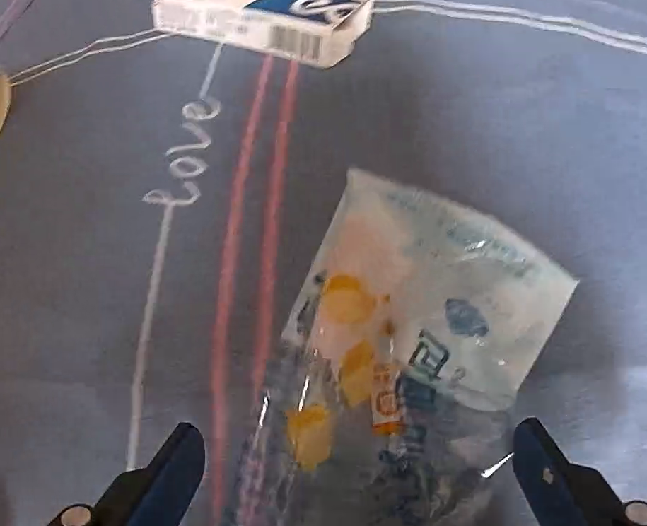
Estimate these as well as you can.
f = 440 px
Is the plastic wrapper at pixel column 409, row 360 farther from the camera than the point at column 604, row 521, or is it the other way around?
plastic wrapper at pixel column 409, row 360
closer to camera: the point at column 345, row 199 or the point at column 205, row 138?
point at column 345, row 199
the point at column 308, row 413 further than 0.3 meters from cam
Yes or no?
no
